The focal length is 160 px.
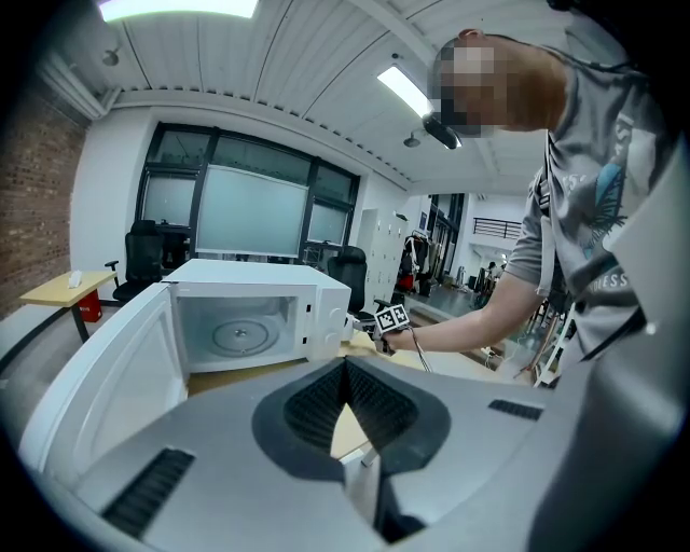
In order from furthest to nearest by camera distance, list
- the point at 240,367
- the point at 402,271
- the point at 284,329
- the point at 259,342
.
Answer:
the point at 402,271, the point at 284,329, the point at 259,342, the point at 240,367

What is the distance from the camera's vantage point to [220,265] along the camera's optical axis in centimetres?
44.4

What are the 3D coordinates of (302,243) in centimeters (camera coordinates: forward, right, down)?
(286.2, -81.3, -62.4)

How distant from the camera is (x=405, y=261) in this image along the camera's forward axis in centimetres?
386.2

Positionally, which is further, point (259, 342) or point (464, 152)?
point (464, 152)

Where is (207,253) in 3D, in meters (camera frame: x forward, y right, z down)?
(2.062, -2.169, -0.366)

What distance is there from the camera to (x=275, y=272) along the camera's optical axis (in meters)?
0.50

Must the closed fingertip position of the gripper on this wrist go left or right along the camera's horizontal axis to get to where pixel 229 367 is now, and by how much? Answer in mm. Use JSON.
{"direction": "left", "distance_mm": 344}

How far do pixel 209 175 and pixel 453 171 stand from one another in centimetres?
421.4

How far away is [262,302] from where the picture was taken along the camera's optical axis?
631mm

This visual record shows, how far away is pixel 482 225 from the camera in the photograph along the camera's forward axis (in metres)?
5.73

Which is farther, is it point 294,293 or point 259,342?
point 259,342

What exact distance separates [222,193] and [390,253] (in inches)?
121.50

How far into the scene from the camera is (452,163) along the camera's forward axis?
2261 mm

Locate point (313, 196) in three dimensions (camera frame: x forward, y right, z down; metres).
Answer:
(2.735, -0.615, -1.462)

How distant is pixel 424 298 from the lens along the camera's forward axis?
12.796ft

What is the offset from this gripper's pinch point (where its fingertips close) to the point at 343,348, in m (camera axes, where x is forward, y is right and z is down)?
(0.488, -0.023, 0.223)

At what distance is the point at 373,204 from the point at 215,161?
2.94 metres

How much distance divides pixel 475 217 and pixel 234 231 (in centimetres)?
860.8

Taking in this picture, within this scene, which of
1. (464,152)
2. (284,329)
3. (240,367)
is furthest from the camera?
(464,152)

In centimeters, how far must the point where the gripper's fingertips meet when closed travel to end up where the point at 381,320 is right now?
40.3

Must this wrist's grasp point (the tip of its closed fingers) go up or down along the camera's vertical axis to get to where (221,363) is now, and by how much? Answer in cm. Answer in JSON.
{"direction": "down", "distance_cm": 19.0}

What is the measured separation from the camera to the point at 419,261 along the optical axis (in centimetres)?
393.4

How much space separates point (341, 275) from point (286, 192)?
194.3 cm

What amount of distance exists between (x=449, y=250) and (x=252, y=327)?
23.908ft

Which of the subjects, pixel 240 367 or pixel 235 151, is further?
pixel 235 151

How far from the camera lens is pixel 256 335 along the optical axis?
0.52 metres
